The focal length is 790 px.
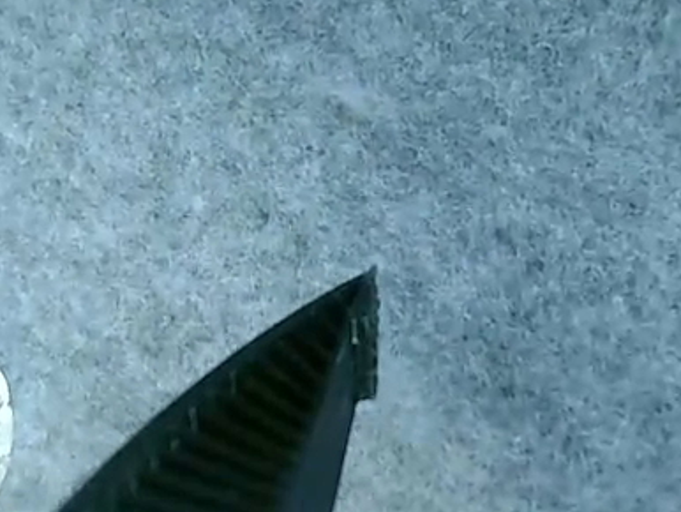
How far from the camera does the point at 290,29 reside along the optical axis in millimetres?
168

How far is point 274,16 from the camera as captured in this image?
169 mm

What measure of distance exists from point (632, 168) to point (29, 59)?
0.135 m

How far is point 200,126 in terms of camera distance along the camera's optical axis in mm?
180

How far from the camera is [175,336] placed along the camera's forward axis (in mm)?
187

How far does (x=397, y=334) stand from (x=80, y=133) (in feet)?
0.280

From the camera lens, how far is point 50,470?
0.205 metres

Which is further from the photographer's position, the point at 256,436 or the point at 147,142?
the point at 147,142

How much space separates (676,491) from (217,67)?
131mm

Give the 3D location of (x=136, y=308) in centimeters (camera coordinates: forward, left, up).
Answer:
(19.0, 4.6, -1.2)

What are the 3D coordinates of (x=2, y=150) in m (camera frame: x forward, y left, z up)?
(0.192, 0.078, 0.025)

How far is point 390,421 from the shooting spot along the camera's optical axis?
6.90 inches

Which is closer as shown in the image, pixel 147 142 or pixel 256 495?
pixel 256 495

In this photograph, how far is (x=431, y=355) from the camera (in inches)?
6.71

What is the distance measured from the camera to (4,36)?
187mm

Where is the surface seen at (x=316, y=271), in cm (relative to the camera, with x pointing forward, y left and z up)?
(17.5, 0.5, -0.3)

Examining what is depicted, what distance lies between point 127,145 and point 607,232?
0.353 feet

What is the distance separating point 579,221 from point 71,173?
11.5 cm

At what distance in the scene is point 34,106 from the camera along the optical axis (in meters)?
0.188

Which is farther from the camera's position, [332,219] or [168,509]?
[332,219]

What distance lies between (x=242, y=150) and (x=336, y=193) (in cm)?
2.3
